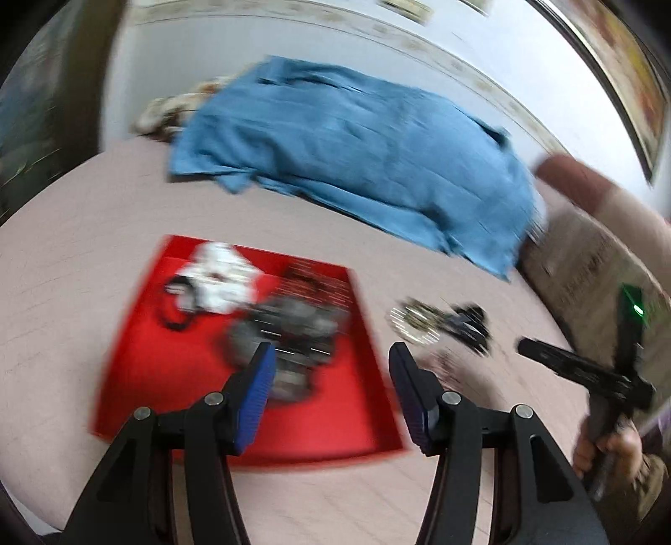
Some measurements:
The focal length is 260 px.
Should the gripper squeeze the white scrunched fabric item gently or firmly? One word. Gently
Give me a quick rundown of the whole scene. A robot-style gripper is over a pale, cloth-like surface with a shallow square container holding several soft, scrunched items, and a few more small items lie beside it. Behind are a heap covered in cloth, some cushions and a wall with framed pictures. At the right edge, a hand is holding another black device with a small green light.
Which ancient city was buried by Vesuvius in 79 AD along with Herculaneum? Pompeii
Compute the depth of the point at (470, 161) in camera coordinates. I'd estimate 53.5 centimetres.
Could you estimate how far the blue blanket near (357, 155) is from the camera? It's about 51.6 centimetres away.
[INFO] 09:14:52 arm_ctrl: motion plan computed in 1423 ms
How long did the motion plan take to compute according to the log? The motion plan took 1423 ms to compute.
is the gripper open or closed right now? Open, nothing between the jaws
